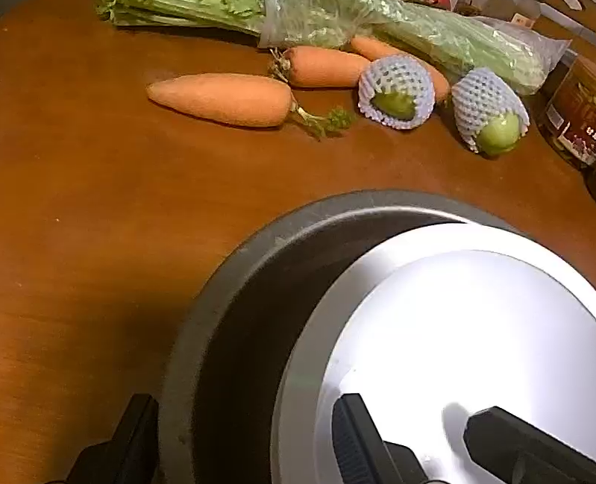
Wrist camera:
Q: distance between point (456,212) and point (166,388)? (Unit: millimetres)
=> Just about 105 mm.
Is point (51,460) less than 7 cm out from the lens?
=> No.
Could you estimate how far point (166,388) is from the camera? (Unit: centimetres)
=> 9.7 cm or so.
